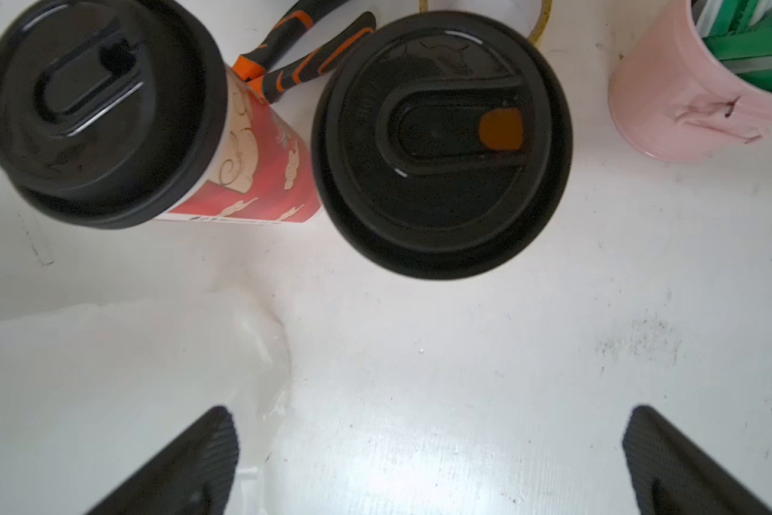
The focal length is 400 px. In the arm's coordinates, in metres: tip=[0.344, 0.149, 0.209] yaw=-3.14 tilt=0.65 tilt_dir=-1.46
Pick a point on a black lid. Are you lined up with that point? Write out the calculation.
Black lid: pixel (443, 121)
Going straight down, the gripper lands at: (450, 332)
Error right in the picture ≈ 0.002 m
Error up in the picture ≈ 0.080 m
Picture right, in the arm's axes = (cos(yaw), sin(yaw)) = (cos(-3.14), sin(-3.14)) = (-1.000, -0.002)
Picture up, in the arm's axes = (-sin(yaw), cos(yaw)) = (0.002, -1.000)
Move = error right * picture right + error up * picture up = 0.002 * (-1.000, -0.002) + 0.080 * (0.002, -1.000) = (-0.002, -0.080) m
Goal = tip + move = (0.344, 0.149) + (-0.002, -0.080) = (0.342, 0.069) m
Distance to move = sqrt((-0.002)^2 + (-0.080)^2) = 0.080 m
Lined up (within 0.02 m)? 0.080 >= 0.02, so no
